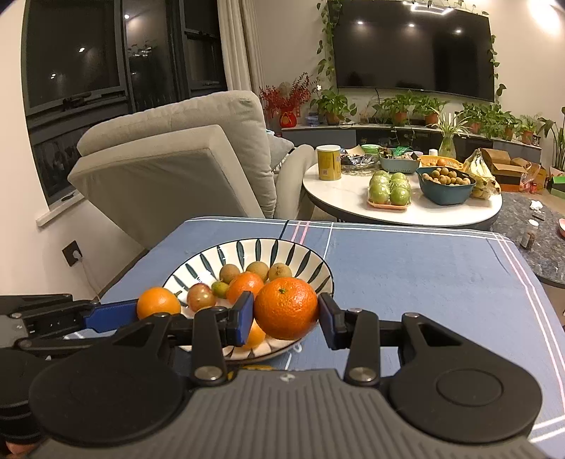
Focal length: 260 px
The additional distance from the camera to the point at <106, 119>, beyond the point at <340, 351>, is 32.5 inches.
Between the point at <342, 59> and the point at <280, 361>, the one lying at greater depth is the point at <342, 59>.
distance from the point at <342, 59> to the point at <178, 67> is roughly 57.5 inches
